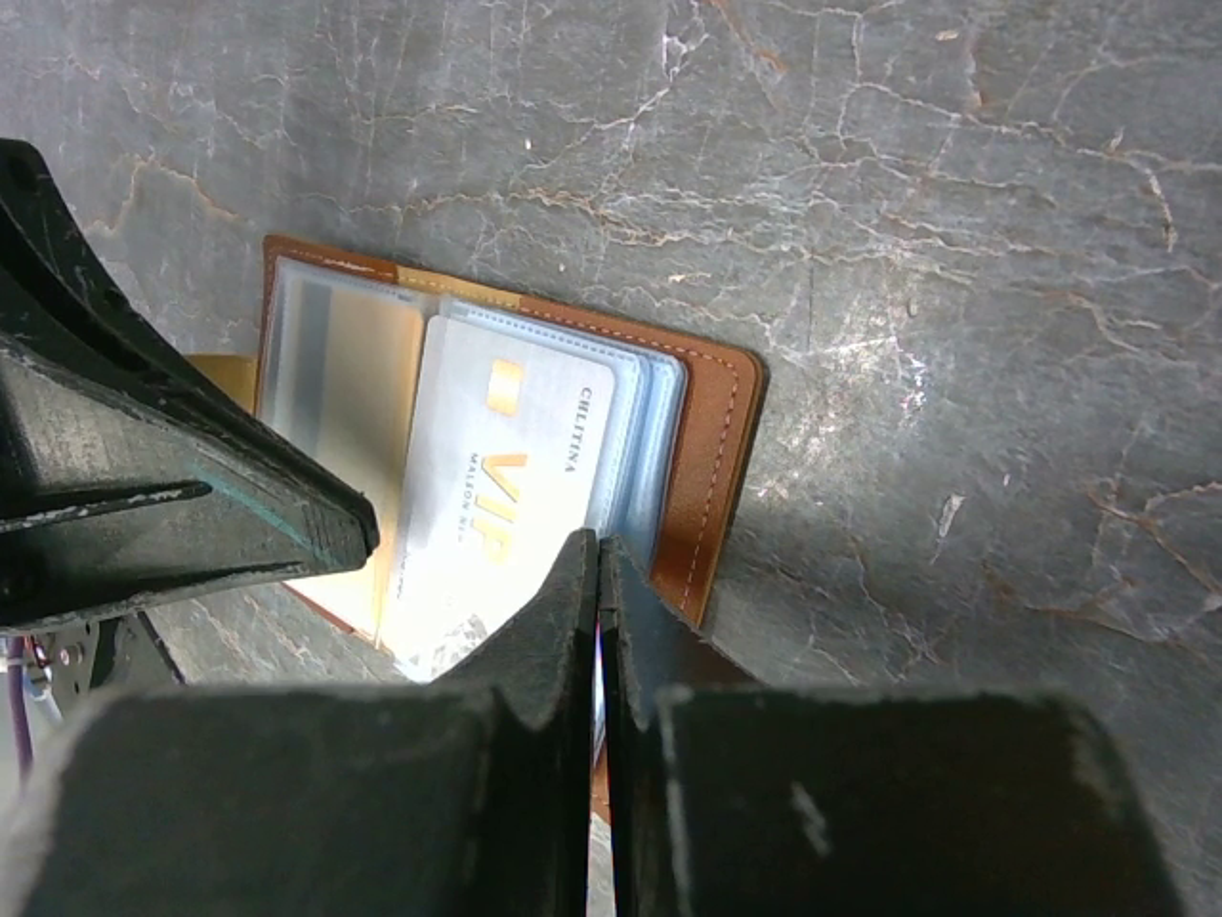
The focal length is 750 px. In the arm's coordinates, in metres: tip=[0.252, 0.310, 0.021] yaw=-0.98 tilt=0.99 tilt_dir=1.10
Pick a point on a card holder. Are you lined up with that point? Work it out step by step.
Card holder: at (718, 415)
Going straight down, the gripper lands at: (629, 541)
Gap right in the picture ≈ 0.024 m
Gap up in the picture ≈ 0.026 m
Picture right, in the arm's axes = (cos(yaw), sin(yaw)) = (cos(-0.98), sin(-0.98)) = (0.557, -0.830)
Picture up, in the arm's axes = (-sin(yaw), cos(yaw)) = (0.830, 0.557)
Move = gap right * picture right + gap up * picture up = 0.024 * (0.557, -0.830) + 0.026 * (0.830, 0.557) = (0.035, -0.005) m
Target = tip + move = (0.252, 0.310) + (0.035, -0.005) = (0.287, 0.305) m
Distance to move = sqrt(0.035^2 + (-0.005)^2) = 0.035 m
Lined up (within 0.02 m)? 0.035 >= 0.02, so no
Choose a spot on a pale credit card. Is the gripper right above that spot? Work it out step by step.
Pale credit card: at (510, 411)
Going straight down, the gripper lands at: (629, 541)
Gap right in the picture ≈ -0.023 m
Gap up in the picture ≈ 0.027 m
Picture right, in the arm's axes = (cos(yaw), sin(yaw)) = (cos(-0.98), sin(-0.98)) = (0.557, -0.830)
Picture up, in the arm's axes = (-sin(yaw), cos(yaw)) = (0.830, 0.557)
Move = gap right * picture right + gap up * picture up = -0.023 * (0.557, -0.830) + 0.027 * (0.830, 0.557) = (0.010, 0.034) m
Target = tip + move = (0.252, 0.310) + (0.010, 0.034) = (0.262, 0.344) m
Distance to move = sqrt(0.010^2 + 0.034^2) = 0.035 m
Lined up (within 0.02 m)? 0.035 >= 0.02, so no
